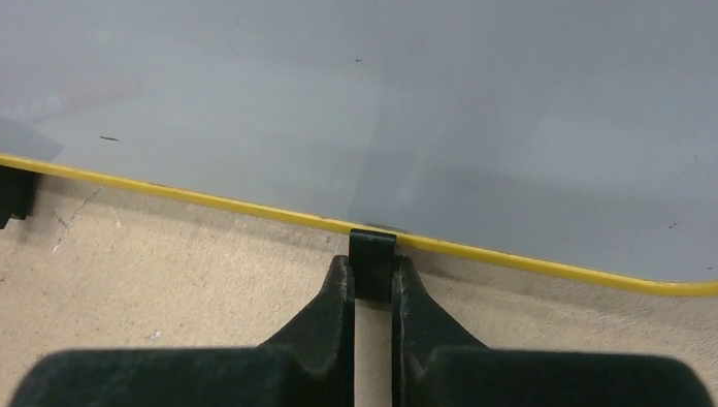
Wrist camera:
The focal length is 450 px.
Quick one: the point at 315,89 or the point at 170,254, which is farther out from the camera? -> The point at 170,254.
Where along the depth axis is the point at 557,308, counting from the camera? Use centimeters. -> 14.1 cm.
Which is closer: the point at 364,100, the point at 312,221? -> The point at 364,100.
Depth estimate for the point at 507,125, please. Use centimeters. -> 9.1 cm.
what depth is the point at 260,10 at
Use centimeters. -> 8.9 cm.
